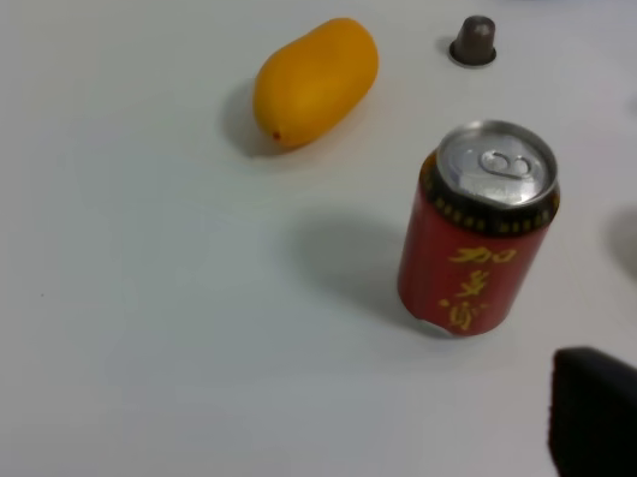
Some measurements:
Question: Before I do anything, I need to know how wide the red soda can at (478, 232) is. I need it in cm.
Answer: Somewhere near 6.4 cm.

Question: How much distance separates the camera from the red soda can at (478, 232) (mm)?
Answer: The depth is 336 mm.

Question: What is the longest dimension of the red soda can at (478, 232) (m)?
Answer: Roughly 0.117 m at its longest.

